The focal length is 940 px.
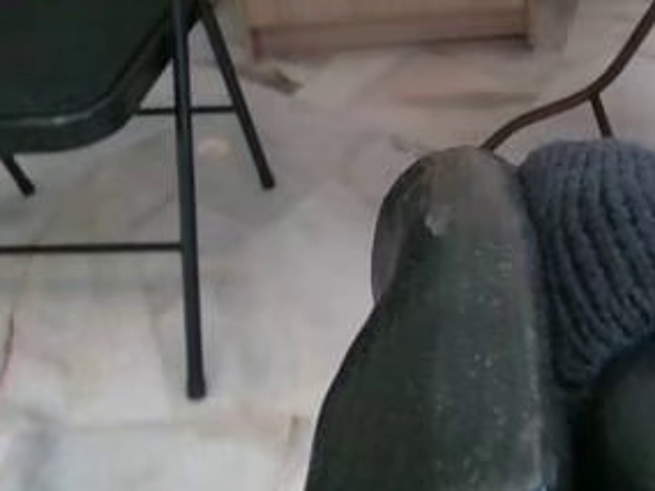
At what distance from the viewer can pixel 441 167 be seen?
89 millimetres

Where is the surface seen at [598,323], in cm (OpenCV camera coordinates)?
(1.9, 0.6, 6.6)

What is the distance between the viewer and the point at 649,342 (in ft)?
0.214

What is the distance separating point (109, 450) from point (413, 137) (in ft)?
2.212

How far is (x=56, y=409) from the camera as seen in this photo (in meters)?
1.209

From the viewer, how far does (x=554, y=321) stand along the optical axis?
0.069 meters

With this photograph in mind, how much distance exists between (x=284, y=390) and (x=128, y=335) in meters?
0.243

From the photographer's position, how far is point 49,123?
0.967 metres

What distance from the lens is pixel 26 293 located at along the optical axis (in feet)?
4.523

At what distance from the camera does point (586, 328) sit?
6.7 cm

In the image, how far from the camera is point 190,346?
116.5 centimetres

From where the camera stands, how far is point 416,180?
0.293 ft

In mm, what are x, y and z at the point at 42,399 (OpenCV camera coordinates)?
(-337, 182, 1226)

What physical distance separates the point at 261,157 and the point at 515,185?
135.8cm

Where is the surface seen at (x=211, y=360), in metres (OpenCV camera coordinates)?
(-0.140, 0.140, 1.229)
